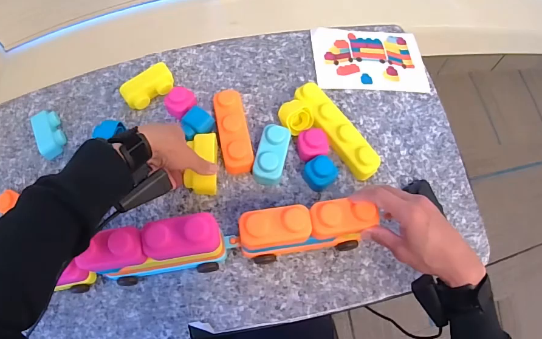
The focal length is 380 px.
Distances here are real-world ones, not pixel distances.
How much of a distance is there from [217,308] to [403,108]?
18.06 inches

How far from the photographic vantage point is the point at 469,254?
1.251ft

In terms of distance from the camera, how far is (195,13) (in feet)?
3.831

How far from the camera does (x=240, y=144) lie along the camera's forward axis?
55.6 centimetres

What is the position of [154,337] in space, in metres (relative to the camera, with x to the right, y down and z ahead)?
(-0.168, 0.242, 0.486)

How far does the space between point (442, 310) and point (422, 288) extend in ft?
0.135

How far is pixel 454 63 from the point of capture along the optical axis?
1542mm

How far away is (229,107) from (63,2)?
3.261ft

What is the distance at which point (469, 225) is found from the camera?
561mm

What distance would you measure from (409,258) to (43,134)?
587 mm

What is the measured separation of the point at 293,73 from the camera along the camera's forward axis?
653mm

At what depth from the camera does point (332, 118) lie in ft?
1.885

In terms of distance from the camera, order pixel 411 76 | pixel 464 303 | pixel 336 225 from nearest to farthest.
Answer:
pixel 464 303
pixel 336 225
pixel 411 76

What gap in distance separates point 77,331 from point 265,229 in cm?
34.2

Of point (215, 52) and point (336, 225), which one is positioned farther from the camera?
point (215, 52)

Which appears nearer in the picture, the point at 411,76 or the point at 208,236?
the point at 208,236

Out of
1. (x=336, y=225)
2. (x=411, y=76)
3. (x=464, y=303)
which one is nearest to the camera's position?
(x=464, y=303)

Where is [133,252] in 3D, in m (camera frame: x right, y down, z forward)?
(-0.161, 0.096, 0.411)

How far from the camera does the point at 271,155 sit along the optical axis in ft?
1.814

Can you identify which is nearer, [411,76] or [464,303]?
[464,303]

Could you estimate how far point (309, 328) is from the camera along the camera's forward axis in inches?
23.63

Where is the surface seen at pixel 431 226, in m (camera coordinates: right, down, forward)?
(0.183, 0.061, 0.394)

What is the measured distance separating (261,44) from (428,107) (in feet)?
1.073
